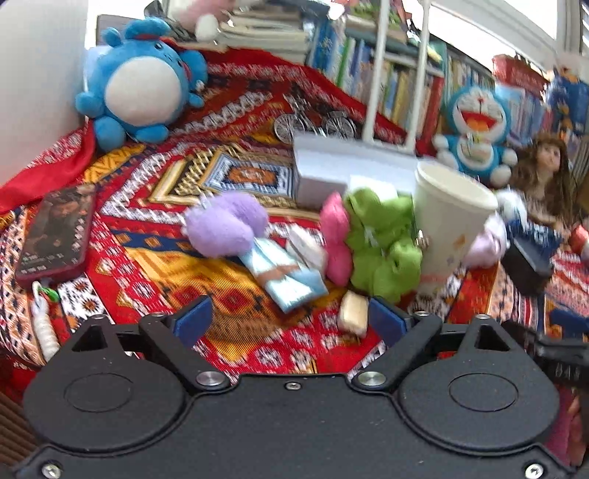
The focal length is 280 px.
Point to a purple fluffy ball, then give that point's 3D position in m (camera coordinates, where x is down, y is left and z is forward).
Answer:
[226,227], at (-0.004, 0.051, 0.208)

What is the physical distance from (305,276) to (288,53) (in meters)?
0.49

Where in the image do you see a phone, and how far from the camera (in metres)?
[57, 236], 0.189 metres

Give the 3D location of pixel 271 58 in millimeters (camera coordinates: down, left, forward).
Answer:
(-350, 42, 473)

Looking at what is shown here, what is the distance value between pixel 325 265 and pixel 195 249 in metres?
0.11

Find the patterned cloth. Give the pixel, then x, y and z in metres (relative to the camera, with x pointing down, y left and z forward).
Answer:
(228, 306), at (0.050, 0.043, 0.179)

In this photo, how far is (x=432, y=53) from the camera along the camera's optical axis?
1.711 ft

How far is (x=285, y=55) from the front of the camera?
48.3 centimetres

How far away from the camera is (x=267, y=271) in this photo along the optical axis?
0.20 m

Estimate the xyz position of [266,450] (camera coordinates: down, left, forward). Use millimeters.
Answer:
(40, 5, 39)

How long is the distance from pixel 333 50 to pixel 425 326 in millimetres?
610

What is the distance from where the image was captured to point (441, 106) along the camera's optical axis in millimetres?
574

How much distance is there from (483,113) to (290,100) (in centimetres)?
45.1

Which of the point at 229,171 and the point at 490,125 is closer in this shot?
the point at 229,171

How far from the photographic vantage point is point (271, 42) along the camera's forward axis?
1.537ft

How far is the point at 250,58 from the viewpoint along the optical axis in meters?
0.47

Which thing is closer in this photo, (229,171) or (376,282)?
(376,282)

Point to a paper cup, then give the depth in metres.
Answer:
(449, 228), 0.181 metres

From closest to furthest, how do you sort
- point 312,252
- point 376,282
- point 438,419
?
point 438,419
point 376,282
point 312,252

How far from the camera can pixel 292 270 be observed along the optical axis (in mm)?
200

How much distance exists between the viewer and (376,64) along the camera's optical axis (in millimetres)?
513

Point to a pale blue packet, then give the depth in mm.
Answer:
[285,275], 195 mm

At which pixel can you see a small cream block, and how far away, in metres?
(352, 312), 0.180 metres
